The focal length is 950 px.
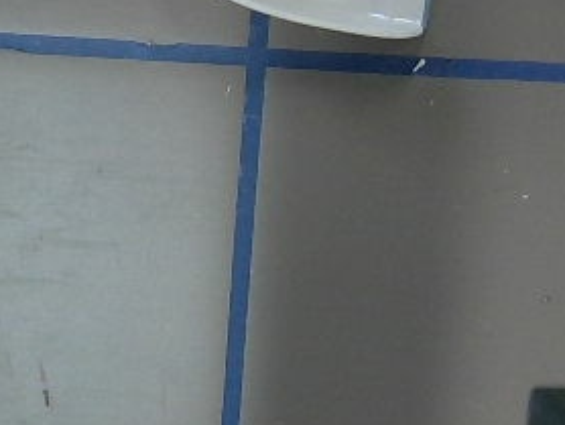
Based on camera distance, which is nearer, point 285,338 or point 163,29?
point 163,29

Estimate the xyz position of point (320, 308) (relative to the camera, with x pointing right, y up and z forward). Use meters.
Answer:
(0.019, -0.051, 0.515)

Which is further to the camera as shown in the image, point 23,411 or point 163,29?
point 23,411

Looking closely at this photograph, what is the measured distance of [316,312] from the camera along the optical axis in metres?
0.516

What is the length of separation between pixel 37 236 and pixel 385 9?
0.708 feet

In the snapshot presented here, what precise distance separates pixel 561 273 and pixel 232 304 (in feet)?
0.566

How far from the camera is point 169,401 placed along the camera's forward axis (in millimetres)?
522

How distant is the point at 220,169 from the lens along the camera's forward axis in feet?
1.630

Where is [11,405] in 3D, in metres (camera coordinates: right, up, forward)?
(-0.150, -0.107, 0.517)

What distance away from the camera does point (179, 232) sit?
1.649 feet

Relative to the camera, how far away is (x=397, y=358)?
524mm

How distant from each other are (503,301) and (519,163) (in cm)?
7.4

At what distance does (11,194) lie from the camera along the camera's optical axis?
493 mm

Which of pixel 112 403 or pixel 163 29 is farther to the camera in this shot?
pixel 112 403

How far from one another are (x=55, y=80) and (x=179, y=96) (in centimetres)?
6.5

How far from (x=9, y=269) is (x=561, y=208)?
29.2cm

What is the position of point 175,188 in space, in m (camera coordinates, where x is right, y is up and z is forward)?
(-0.056, 0.013, 0.498)

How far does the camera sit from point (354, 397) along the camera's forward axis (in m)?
0.527

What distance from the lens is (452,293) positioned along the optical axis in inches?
20.38

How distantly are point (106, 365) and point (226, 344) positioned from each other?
66mm

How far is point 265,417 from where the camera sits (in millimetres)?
527
